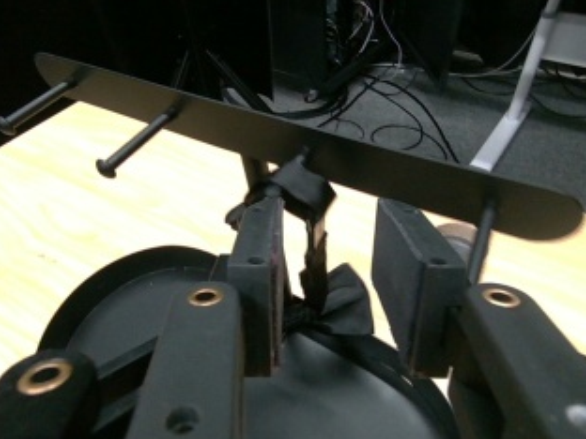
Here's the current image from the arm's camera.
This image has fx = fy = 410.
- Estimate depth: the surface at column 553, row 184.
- Its depth is about 126.3 cm.
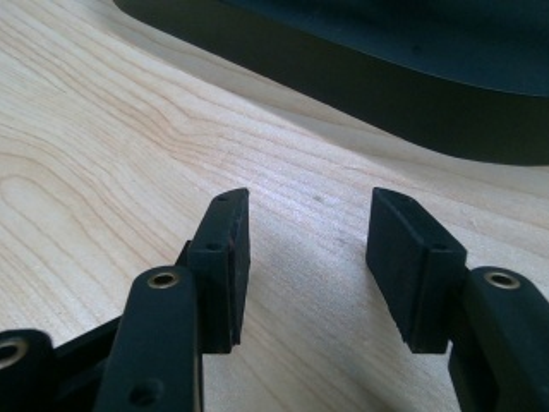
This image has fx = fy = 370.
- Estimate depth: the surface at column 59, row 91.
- Its depth is about 16.7 cm.
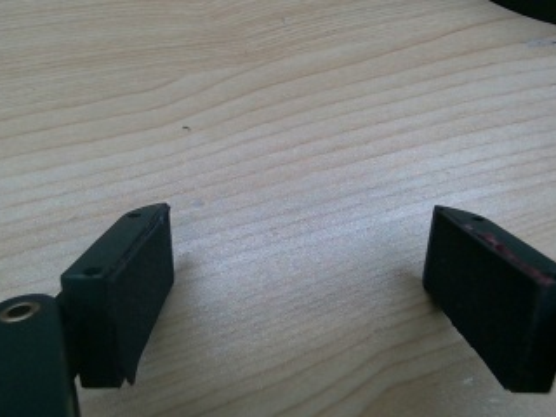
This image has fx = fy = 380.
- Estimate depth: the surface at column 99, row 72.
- Its depth is about 14.6 cm.
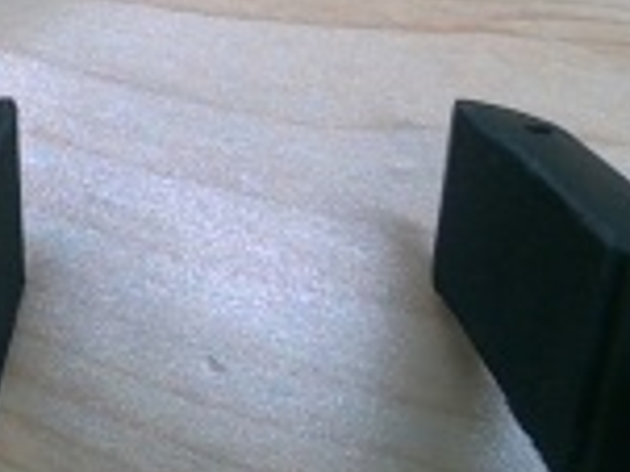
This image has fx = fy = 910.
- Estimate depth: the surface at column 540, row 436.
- Its depth is about 8.2 cm.
